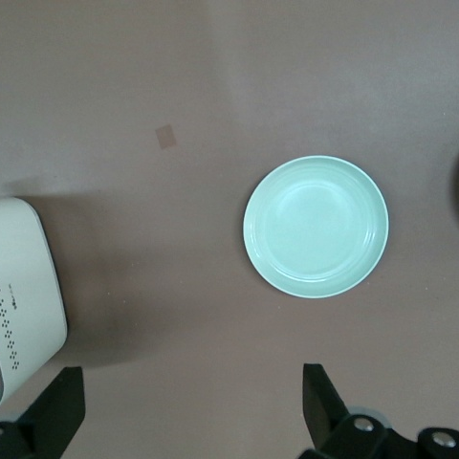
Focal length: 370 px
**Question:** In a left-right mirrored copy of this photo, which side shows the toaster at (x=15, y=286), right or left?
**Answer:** Right.

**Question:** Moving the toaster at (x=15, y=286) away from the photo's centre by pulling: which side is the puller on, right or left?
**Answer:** Left.

